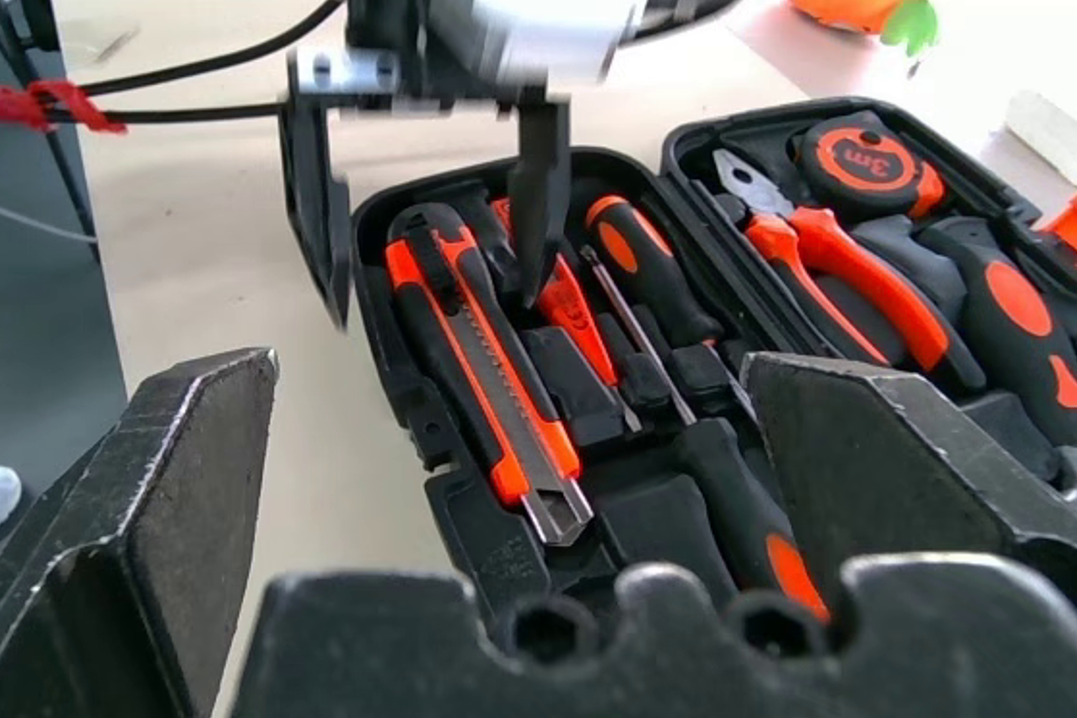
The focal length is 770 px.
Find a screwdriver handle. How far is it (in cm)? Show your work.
Pixel: (1025, 350)
Endpoints: (979, 354), (1049, 309)
Size in pixels = sqrt((1049 - 979)^2 + (354 - 309)^2) = 83 px
Actual size ≈ 3.1 cm
Depth = focal length * actual size / size in pixels = 770 * 3.1 / 83 = 28.8 cm
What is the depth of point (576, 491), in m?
0.244
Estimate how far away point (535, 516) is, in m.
0.237
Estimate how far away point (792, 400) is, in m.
0.090
